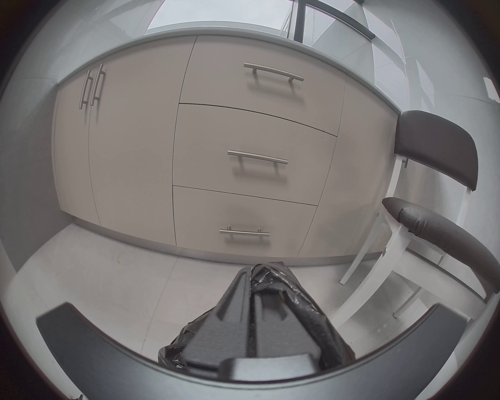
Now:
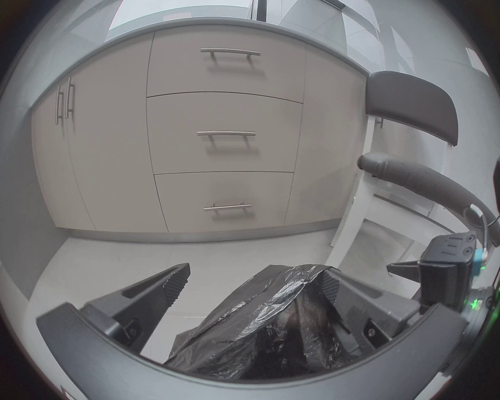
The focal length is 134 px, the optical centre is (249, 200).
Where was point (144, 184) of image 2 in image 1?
[160, 193]
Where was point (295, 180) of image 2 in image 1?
[318, 213]
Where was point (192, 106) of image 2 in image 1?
[226, 122]
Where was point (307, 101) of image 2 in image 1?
[341, 135]
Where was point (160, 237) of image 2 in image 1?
[165, 247]
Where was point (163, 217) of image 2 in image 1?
[173, 230]
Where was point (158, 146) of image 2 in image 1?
[183, 157]
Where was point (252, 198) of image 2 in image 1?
[271, 226]
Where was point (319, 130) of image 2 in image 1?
[348, 165]
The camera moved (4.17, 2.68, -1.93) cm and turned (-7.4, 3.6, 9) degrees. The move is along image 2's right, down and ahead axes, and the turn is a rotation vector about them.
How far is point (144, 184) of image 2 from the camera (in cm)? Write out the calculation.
Match in image 1: (160, 193)
Lens distortion: too large to triangulate
Depth by eye: about 35.7 cm
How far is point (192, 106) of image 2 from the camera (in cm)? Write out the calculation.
Match in image 1: (226, 122)
Lens distortion: too large to triangulate
Depth by eye: about 29.4 cm
